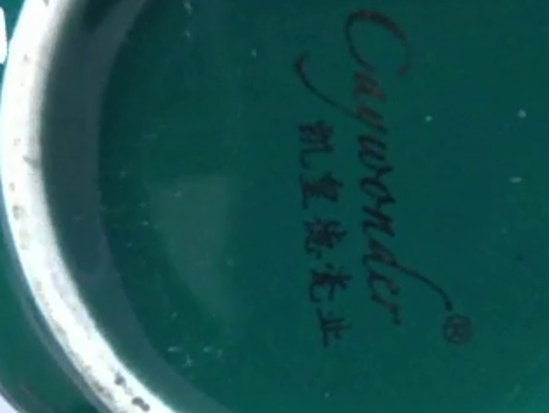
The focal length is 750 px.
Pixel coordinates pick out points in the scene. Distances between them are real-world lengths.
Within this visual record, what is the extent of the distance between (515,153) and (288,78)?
0.019 meters

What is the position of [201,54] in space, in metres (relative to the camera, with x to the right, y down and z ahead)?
(-0.005, -0.012, 0.063)

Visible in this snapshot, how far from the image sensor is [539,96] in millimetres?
61

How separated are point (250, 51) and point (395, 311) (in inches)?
0.94

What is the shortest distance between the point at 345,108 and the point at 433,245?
0.043 ft

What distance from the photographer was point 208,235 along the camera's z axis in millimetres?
63

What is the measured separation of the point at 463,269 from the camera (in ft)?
0.199

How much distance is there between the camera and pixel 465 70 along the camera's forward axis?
2.42 inches

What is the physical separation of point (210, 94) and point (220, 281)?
0.015 meters

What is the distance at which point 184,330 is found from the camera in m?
0.062

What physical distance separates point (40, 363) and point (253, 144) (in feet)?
0.082

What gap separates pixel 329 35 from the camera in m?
0.062

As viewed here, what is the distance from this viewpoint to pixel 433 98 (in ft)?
0.202

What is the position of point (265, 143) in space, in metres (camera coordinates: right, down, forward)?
(0.000, -0.005, 0.063)

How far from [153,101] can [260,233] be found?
1.4 cm

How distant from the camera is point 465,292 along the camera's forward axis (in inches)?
2.38

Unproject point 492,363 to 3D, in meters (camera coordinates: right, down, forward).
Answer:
(0.018, 0.013, 0.059)

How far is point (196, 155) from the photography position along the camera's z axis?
2.50 inches
